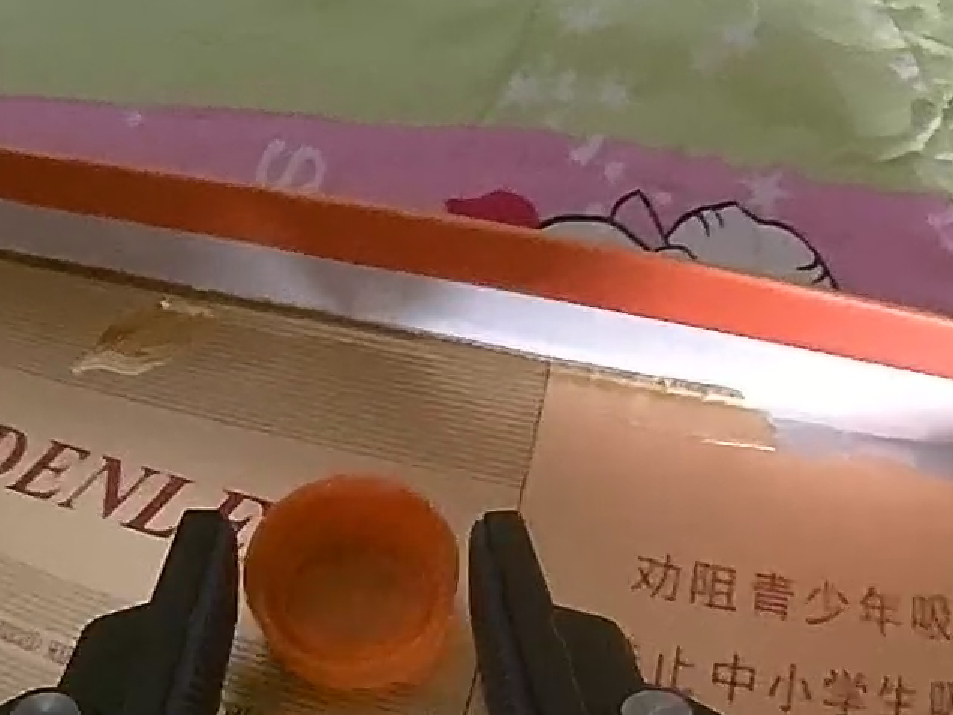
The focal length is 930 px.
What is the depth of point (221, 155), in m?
0.197
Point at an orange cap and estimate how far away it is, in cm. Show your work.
Location: (355, 567)
Edges: (350, 475), (350, 690)
Size in the image = 690 - 475 = 215 px
Physical size: about 3.1 cm
Distance = focal length * physical size / size in the image = 930 * 3.1 / 215 = 13.4 cm
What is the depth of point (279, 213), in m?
0.147
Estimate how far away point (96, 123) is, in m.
0.207
